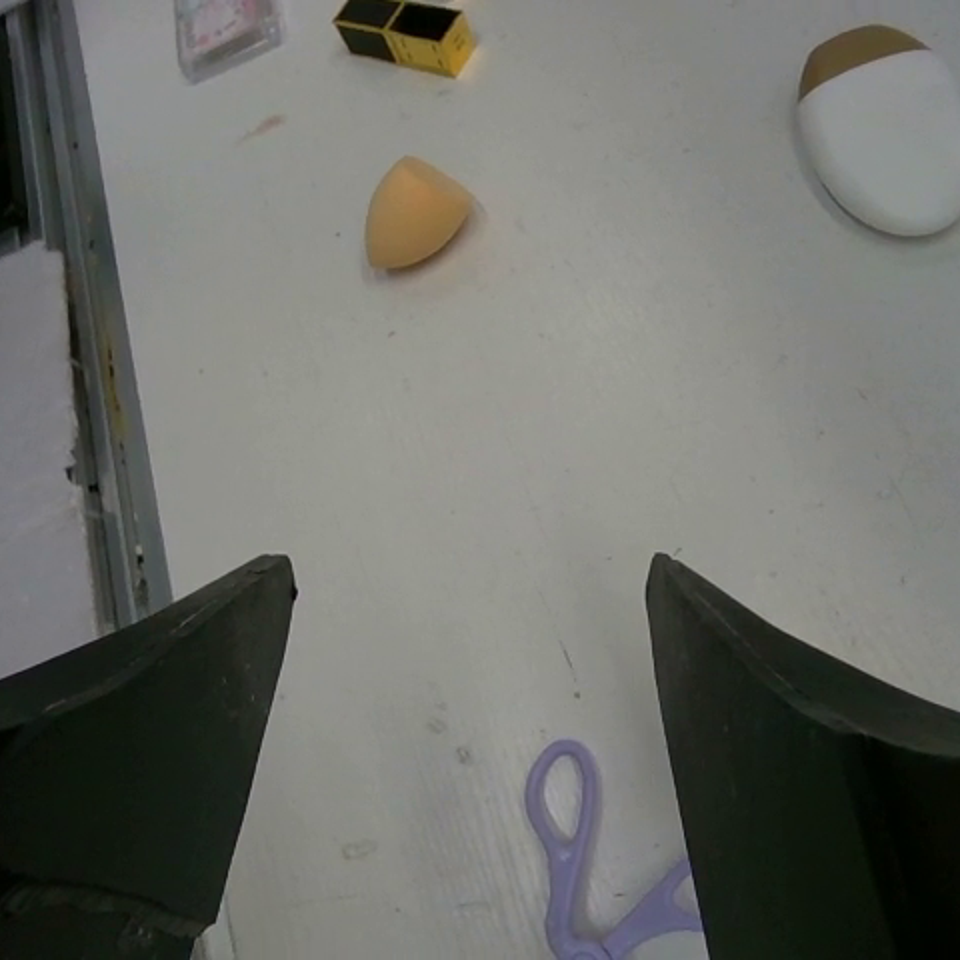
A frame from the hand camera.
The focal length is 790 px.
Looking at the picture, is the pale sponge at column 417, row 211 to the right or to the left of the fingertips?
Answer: left
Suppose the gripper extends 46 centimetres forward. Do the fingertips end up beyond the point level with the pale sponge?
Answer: yes
